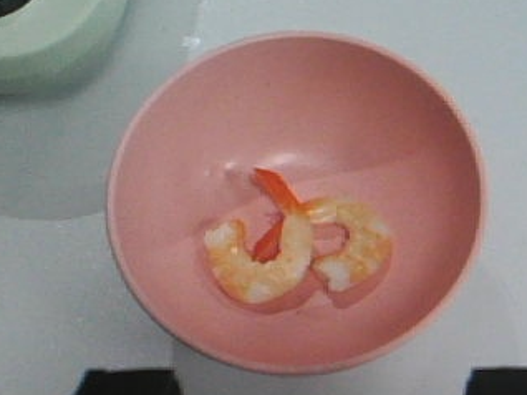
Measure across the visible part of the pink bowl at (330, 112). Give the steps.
Physical size: about 13.1 cm
Opposite edges: (108, 203), (484, 203)
Size in pixels = 484 - 108 = 376 px
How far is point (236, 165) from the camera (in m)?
0.335
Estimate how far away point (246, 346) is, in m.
0.290
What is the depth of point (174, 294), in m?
0.292
